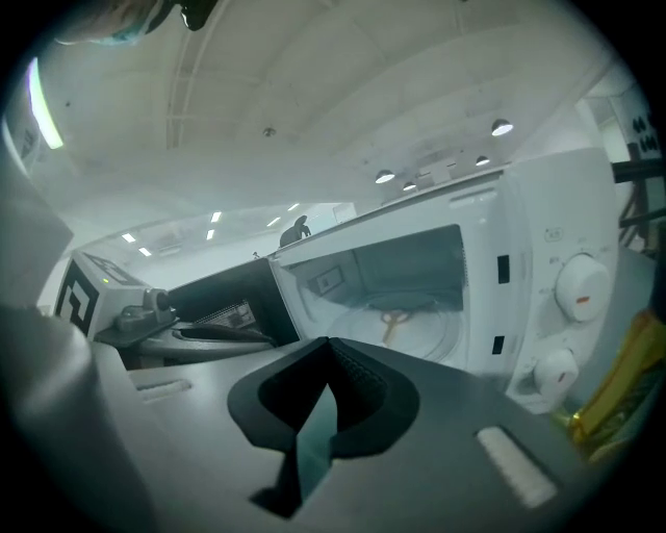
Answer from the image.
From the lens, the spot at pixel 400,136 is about 272.5 centimetres away.
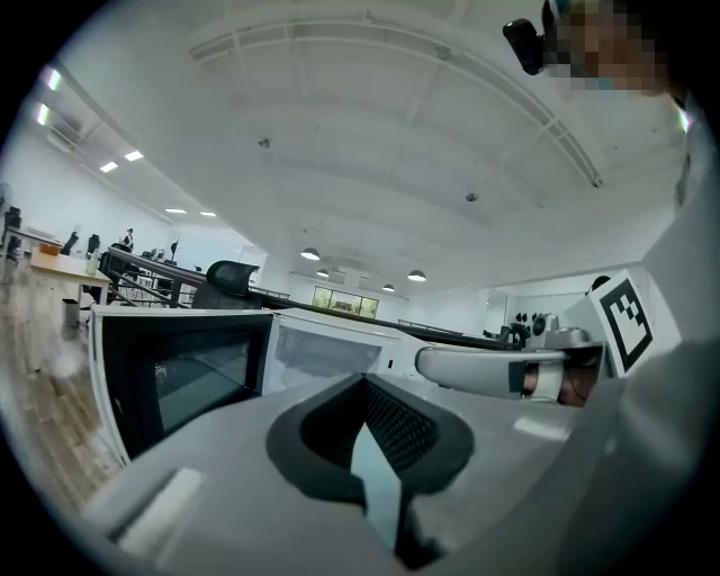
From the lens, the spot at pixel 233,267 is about 69.1 centimetres away.
